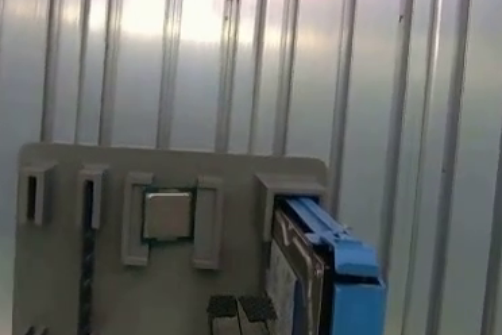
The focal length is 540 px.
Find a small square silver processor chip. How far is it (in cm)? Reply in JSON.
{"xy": [168, 218], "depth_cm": 35.3}
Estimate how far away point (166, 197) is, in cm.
35.2
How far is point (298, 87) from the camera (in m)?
0.369
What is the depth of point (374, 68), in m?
0.370
